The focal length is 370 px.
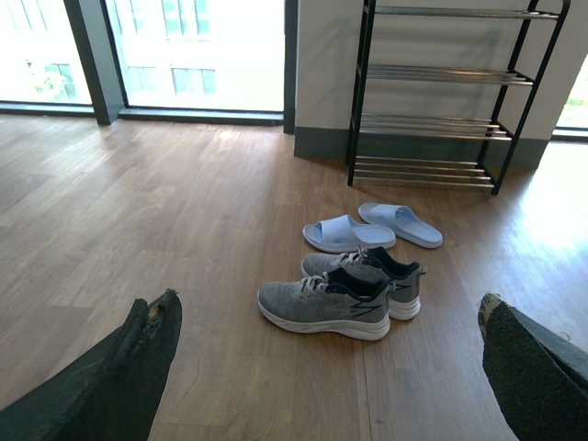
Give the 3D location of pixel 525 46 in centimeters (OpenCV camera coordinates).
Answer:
(69.4, -53.7, 108.8)

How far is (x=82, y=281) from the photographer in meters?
0.829

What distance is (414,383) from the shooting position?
24.39 inches

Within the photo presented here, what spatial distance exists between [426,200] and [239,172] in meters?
0.635

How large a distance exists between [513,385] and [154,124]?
190.0 cm

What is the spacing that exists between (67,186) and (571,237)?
5.046 ft

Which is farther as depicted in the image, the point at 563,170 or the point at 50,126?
the point at 50,126

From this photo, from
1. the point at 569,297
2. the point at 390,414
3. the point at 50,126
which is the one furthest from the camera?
the point at 50,126

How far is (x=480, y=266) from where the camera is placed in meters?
0.868

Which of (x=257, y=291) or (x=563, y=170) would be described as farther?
(x=563, y=170)

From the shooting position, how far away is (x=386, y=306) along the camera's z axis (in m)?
0.671

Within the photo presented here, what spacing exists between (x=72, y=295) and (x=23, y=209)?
0.505 metres

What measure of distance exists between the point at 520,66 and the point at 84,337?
1.373 meters

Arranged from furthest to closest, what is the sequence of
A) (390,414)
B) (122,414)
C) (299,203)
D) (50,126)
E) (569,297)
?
1. (50,126)
2. (299,203)
3. (569,297)
4. (390,414)
5. (122,414)

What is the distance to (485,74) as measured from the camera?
108.3 cm

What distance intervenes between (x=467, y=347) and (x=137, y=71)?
1.859 m

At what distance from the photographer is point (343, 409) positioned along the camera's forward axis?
1.915ft

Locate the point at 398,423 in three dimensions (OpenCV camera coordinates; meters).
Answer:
(0.163, 0.307, 0.565)

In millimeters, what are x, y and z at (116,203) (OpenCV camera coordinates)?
(-550, -67, 1130)

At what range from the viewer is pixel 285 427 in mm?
560

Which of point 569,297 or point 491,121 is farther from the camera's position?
point 491,121

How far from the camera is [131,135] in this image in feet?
5.386

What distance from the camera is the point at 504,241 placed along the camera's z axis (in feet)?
3.101
